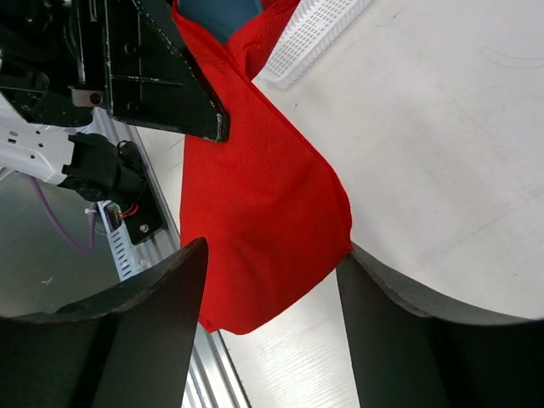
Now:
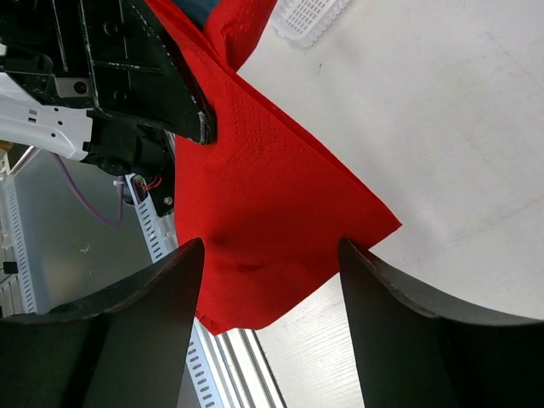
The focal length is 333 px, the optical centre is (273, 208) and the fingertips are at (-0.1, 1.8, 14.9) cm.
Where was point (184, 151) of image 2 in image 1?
[194, 152]
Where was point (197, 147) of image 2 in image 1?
[210, 145]
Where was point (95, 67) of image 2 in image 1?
[113, 80]
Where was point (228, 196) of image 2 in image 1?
[234, 190]
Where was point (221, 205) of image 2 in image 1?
[227, 199]
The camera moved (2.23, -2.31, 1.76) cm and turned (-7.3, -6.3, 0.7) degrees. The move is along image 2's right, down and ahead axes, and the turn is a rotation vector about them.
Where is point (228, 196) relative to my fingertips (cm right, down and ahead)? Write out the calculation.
Same point in image 1: (234, 190)
Lens distortion: small
Without the rotation = (234, 190) rotated by (7.3, 6.3, -0.7) degrees = (270, 147)
Shift in y = 147 - 196 = -49 px
Pixels from centre = 147 - 208 = -61 px
Depth = (focal length · move down - pixels from centre · move ahead) / shift = (333 · (-2.31) - (-61) · 1.76) / (-49) = (-769.23 - (-107.36)) / (-49) = -661.87 / (-49) = 13.5 cm
Right of the camera = (x - centre x) · depth / focal length = (228 - 273) · 13.5 / 333 = -1.8 cm
Down from the camera = (y - centre y) · depth / focal length = (196 - 208) · 13.5 / 333 = -0.5 cm
From the fingertips = (right, down, depth) - fingertips = (-1.8, -0.5, 13.5) - (-0.1, 1.8, 14.9) = (-1.7, -2.3, -1.4) cm
Between the fingers? no
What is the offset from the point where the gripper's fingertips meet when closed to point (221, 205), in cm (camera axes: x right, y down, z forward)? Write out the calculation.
Same point in image 1: (227, 199)
Lens distortion: small
Without the rotation = (227, 199) rotated by (7.3, 6.3, -0.7) degrees = (263, 157)
Shift in y = 157 - 205 = -48 px
Pixels from centre = 157 - 208 = -51 px
Depth = (focal length · move down - pixels from centre · move ahead) / shift = (333 · (-2.31) - (-51) · 1.76) / (-48) = (-769.23 - (-89.76)) / (-48) = -679.47 / (-48) = 14.2 cm
Right of the camera = (x - centre x) · depth / focal length = (221 - 273) · 14.2 / 333 = -2.2 cm
Down from the camera = (y - centre y) · depth / focal length = (205 - 208) · 14.2 / 333 = -0.1 cm
From the fingertips = (right, down, depth) - fingertips = (-2.2, -0.1, 14.2) - (-0.1, 1.8, 14.9) = (-2.1, -1.9, -0.7) cm
Between the fingers? no
